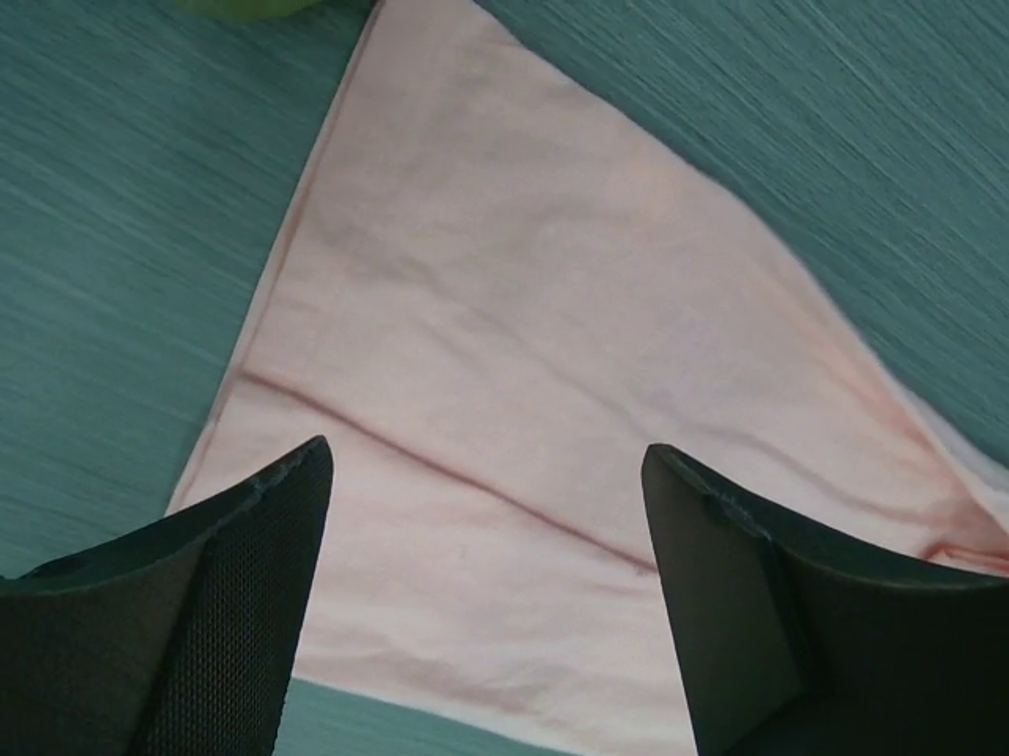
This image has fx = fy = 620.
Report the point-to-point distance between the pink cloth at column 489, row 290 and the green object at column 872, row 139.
Estimated: 7.6 inches.
